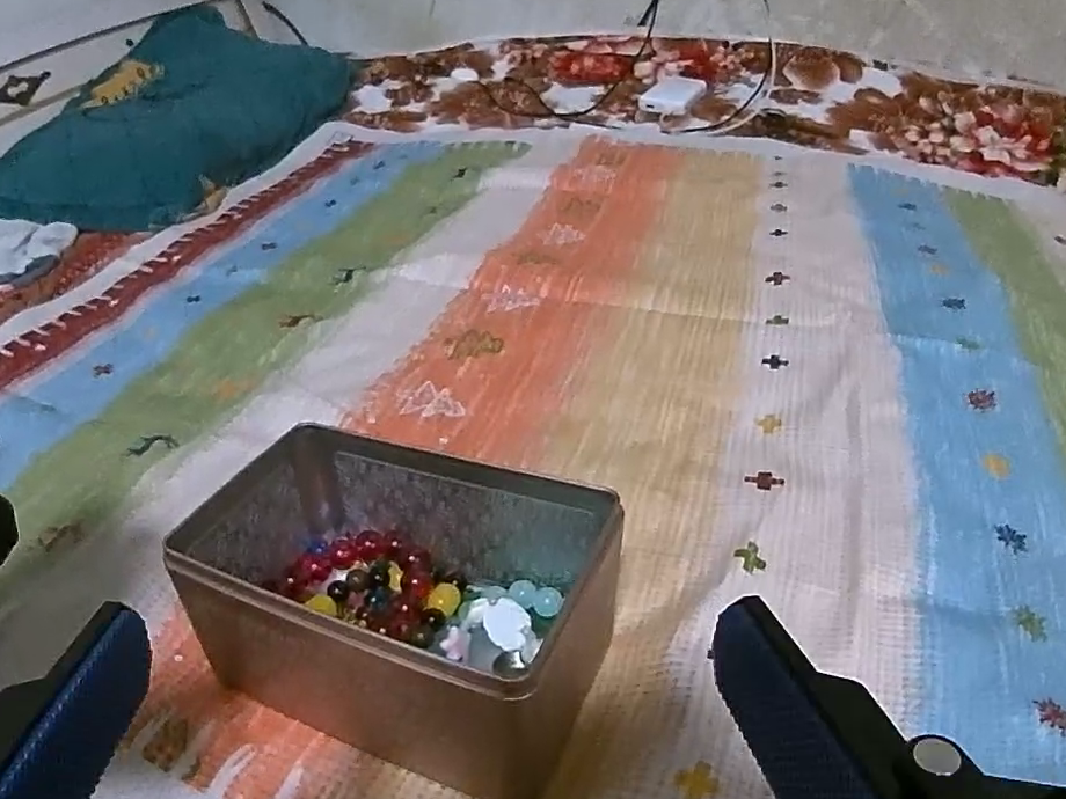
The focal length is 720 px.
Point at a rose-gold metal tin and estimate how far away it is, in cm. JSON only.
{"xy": [480, 734], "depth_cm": 19.1}
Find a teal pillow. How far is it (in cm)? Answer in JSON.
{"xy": [203, 102], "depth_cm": 90.7}
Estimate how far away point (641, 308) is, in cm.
47.9
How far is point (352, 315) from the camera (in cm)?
51.7
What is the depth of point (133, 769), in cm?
22.7
